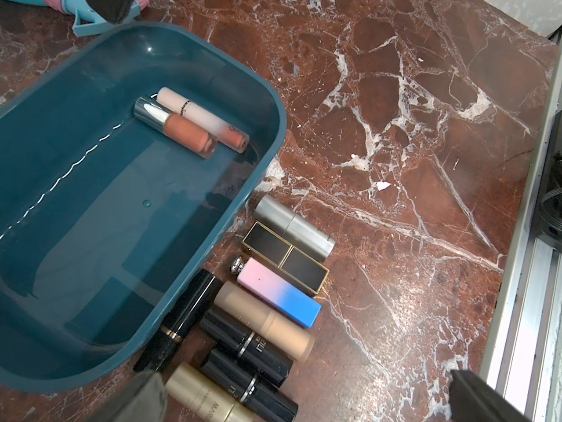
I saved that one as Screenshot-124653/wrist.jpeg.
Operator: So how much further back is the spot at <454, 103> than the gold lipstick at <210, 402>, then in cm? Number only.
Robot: 16.3
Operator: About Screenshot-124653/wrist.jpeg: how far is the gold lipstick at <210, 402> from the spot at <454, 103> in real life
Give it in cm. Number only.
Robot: 40.6
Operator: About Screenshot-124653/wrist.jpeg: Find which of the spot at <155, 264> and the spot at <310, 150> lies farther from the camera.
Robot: spot at <310, 150>
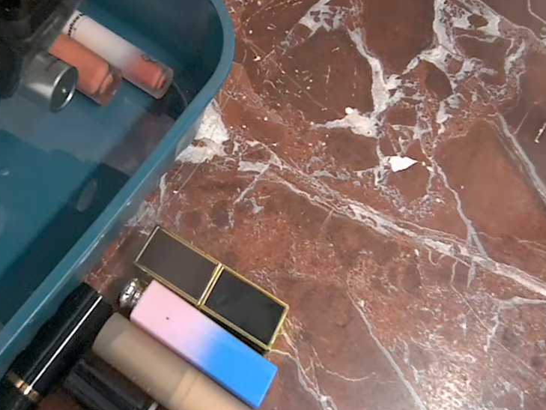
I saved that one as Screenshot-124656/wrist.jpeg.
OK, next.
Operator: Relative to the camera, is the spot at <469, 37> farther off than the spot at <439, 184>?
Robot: yep
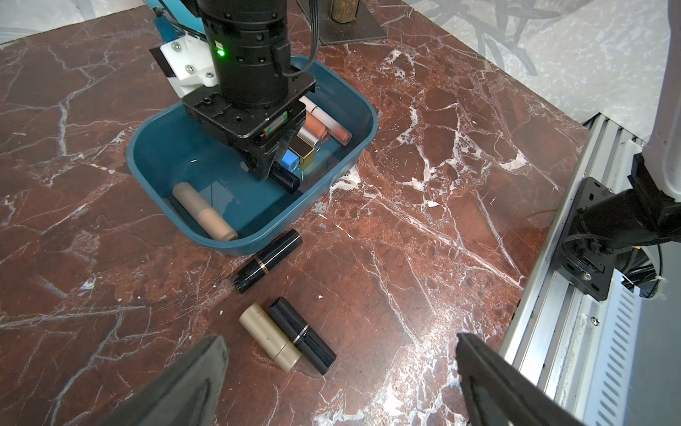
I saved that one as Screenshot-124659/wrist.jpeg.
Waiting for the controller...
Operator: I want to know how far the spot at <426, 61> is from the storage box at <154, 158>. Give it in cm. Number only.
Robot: 49.2
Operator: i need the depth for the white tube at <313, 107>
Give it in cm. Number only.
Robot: 34.2
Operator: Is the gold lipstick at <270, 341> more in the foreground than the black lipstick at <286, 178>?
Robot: yep
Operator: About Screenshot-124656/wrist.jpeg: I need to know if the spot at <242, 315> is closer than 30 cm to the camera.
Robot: yep
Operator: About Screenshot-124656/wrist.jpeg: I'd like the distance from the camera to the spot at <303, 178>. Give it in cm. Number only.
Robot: 30.0
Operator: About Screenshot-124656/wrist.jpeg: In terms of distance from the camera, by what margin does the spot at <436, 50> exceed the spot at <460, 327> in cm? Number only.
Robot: 7.6
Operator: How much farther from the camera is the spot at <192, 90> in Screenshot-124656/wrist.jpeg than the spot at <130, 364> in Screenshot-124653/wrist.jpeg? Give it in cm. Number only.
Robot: 6.9
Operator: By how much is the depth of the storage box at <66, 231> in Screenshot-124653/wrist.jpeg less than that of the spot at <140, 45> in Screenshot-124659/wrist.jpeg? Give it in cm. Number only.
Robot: 11.1
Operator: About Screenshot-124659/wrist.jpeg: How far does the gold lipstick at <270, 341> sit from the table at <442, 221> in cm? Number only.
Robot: 24.9
